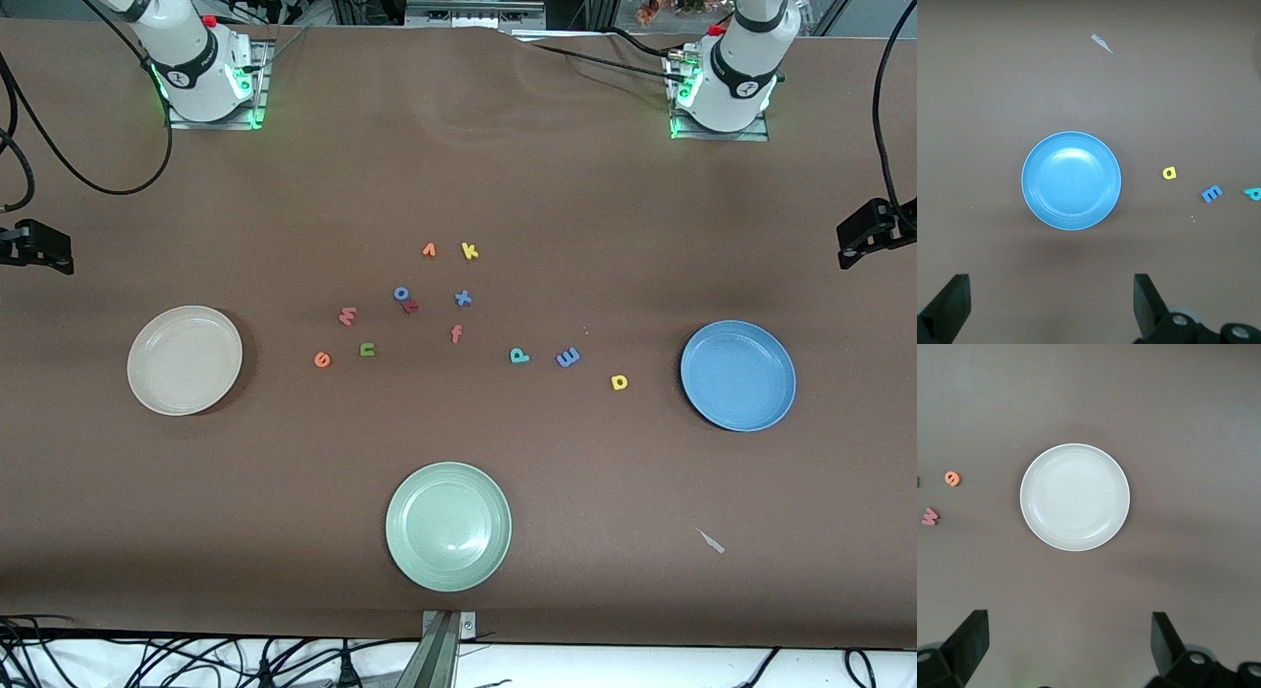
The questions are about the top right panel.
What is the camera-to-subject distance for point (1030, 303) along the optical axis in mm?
592

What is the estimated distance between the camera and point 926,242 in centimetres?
57.4

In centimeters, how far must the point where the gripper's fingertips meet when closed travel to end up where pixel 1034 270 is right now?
45.9

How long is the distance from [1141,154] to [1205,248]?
0.240 metres

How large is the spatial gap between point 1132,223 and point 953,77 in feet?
1.564

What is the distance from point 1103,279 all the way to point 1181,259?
0.170 metres

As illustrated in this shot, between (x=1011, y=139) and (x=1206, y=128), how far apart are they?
39.7 centimetres

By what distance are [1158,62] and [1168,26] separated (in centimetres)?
7.2

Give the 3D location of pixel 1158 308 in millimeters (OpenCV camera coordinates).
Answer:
(29, 57, 116)

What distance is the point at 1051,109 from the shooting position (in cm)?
56.2

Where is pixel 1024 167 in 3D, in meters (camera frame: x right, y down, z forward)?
(-0.129, -0.009, 0.543)

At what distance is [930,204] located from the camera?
1.863ft

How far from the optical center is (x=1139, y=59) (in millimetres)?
560

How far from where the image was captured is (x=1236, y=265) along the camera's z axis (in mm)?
601

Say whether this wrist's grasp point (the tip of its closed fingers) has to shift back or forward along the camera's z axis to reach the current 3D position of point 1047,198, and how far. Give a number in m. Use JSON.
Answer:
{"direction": "forward", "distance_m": 0.405}

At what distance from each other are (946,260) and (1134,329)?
0.436 metres

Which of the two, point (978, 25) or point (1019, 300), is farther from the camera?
point (1019, 300)

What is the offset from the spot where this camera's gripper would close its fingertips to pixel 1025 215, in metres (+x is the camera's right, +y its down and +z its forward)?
(-0.113, 0.027, 0.414)

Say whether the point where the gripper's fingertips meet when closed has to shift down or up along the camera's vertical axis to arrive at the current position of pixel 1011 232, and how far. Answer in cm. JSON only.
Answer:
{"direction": "down", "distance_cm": 6.5}

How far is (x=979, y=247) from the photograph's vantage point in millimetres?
579

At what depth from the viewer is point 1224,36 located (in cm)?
56.2

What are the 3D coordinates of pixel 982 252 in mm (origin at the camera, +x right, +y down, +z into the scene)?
(-229, 174, 580)

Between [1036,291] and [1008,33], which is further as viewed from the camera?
[1036,291]

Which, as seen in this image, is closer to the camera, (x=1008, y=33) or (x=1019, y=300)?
(x=1008, y=33)

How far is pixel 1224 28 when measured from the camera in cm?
56.1
